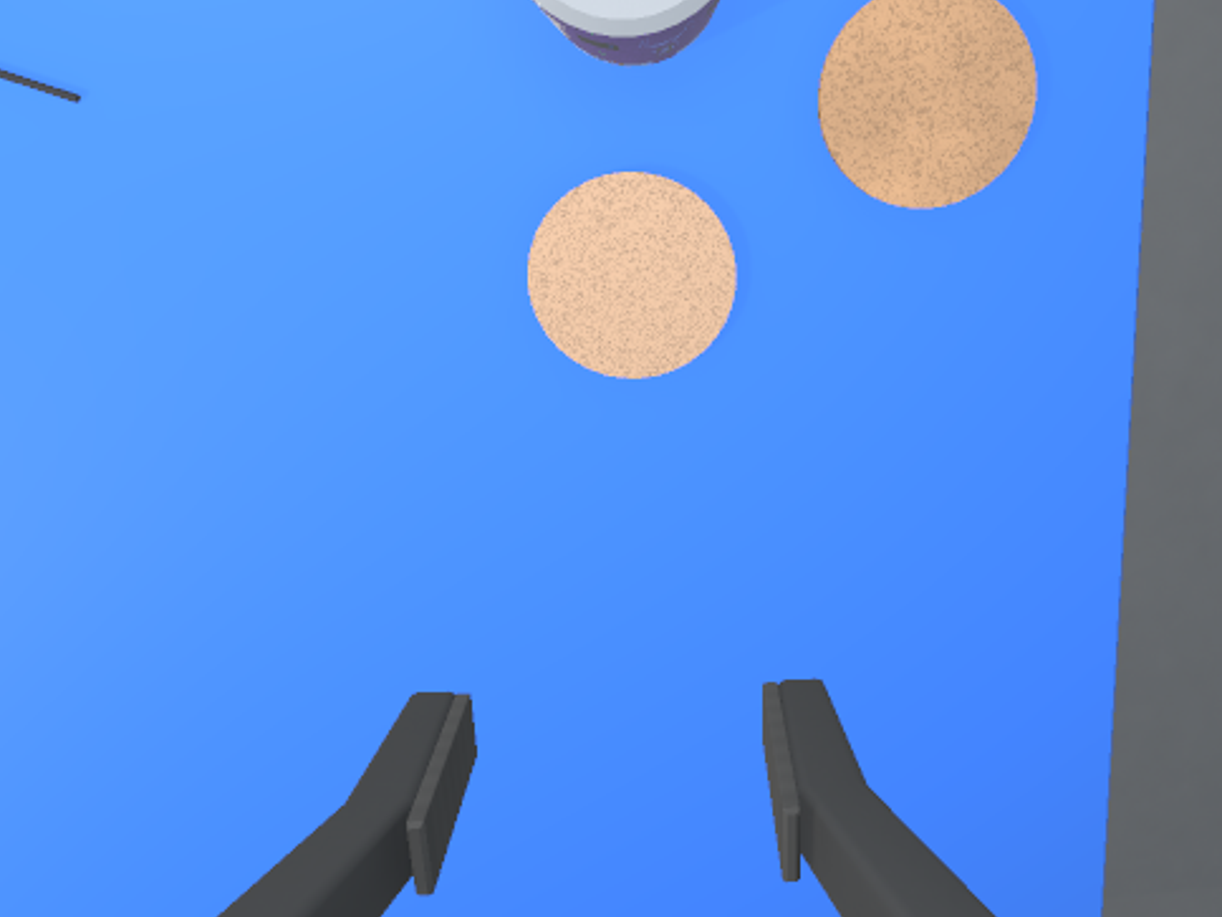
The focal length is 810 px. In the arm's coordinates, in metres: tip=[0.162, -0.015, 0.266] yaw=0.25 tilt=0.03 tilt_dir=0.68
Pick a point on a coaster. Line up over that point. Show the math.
Coaster: at (632, 274)
Going straight down, the gripper lands at: (644, 317)
Error right in the image ≈ -0.005 m
Error up in the image ≈ 0.019 m
Image right, in the arm's axes = (cos(yaw), sin(yaw)) = (cos(0.25), sin(0.25)) = (0.969, 0.247)
Image up, in the arm's axes = (-sin(yaw), cos(yaw)) = (-0.247, 0.969)
Move = error right × image right + error up × image up = -0.005 × (0.969, 0.247) + 0.019 × (-0.247, 0.969) = (-0.010, 0.017) m
New position = tip + move = (0.162, -0.015) + (-0.010, 0.017) = (0.152, 0.002) m
Distance to move = √((-0.010)² + 0.017²) = 0.01972 m
Lined up already (within 0.02 m)? 0.01972 < 0.02, so yes
